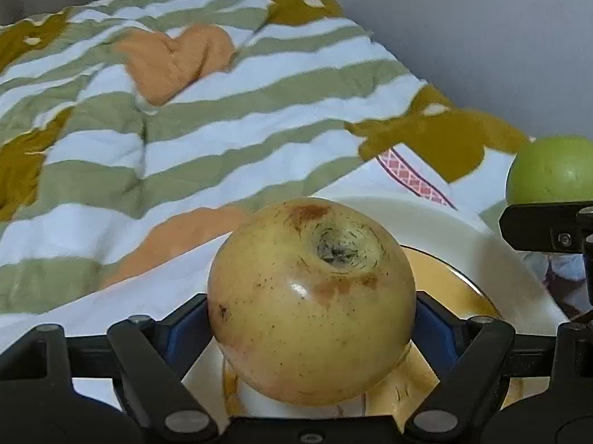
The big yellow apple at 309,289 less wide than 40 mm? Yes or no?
no

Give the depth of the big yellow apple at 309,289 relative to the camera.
The depth is 11.0 cm.

